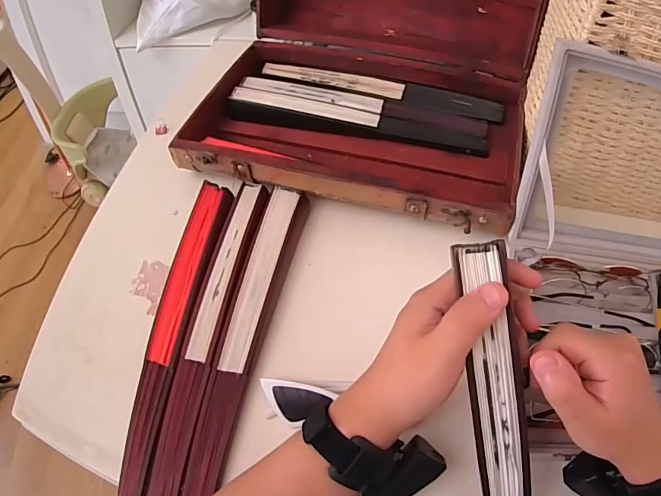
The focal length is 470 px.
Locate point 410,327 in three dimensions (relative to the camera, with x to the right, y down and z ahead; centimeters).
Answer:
(4.9, 5.0, 28.3)

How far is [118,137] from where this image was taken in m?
1.370

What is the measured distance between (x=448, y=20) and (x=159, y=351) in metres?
0.538

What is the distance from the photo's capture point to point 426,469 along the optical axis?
30.4 cm

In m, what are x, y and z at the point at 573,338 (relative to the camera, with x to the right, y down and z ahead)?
(0.143, 0.056, 0.248)

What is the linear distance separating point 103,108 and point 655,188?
5.070 ft

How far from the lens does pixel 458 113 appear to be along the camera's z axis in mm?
556

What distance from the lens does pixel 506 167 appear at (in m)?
0.509

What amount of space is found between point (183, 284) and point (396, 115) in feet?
1.028

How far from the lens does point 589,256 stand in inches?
16.02

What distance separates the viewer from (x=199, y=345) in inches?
15.95

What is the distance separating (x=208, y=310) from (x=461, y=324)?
0.834ft

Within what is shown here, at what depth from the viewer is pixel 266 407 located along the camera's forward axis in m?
0.381

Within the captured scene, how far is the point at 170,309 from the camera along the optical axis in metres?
0.421

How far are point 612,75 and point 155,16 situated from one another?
72.5 cm

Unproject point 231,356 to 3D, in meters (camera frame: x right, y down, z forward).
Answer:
(-0.090, 0.094, 0.399)

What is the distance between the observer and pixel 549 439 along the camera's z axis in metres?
0.319
